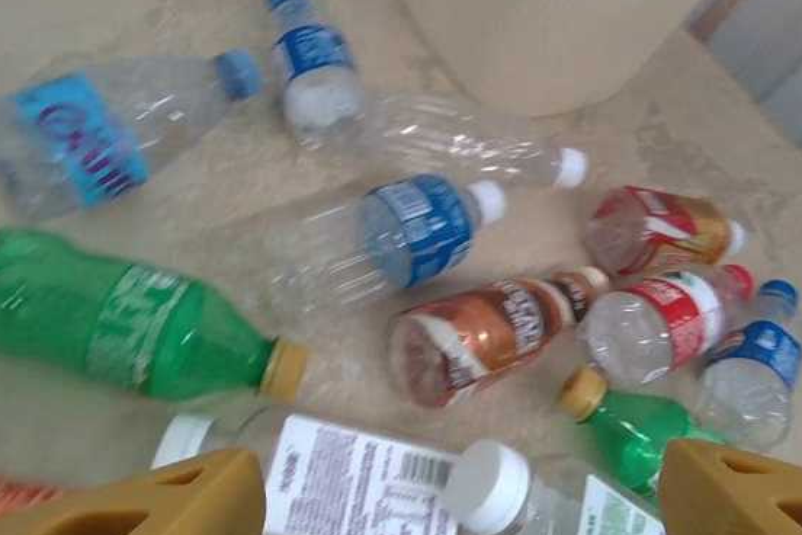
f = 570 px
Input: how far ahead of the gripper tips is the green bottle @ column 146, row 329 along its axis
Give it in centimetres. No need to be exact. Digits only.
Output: 14
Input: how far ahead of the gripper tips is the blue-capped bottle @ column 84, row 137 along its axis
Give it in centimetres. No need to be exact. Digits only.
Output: 23
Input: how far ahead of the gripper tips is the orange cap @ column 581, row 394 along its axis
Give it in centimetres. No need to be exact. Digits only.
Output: 20
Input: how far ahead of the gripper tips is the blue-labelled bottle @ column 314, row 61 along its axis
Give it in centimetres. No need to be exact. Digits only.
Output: 32
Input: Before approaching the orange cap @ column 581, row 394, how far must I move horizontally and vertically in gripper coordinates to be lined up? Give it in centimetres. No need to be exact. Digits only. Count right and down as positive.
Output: [7, 14]
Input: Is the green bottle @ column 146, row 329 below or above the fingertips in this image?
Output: Above.
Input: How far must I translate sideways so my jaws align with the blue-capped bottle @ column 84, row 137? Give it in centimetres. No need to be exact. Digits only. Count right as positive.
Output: -20
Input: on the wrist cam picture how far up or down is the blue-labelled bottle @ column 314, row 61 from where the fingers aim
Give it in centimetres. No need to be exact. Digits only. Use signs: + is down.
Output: -3
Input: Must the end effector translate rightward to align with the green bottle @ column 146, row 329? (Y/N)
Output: N.
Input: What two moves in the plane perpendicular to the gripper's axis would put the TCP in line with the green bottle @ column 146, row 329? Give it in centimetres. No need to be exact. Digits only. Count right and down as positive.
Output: [-14, 7]
